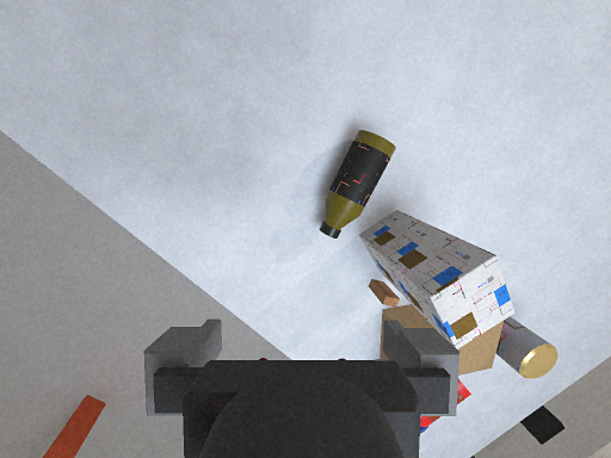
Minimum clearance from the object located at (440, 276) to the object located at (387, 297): 0.7 inches
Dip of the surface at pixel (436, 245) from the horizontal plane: 90°
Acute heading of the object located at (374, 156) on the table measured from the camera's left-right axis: 64°
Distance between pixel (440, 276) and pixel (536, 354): 13.3 inches
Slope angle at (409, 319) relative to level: 90°
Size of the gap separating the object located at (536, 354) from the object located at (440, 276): 9.0 inches
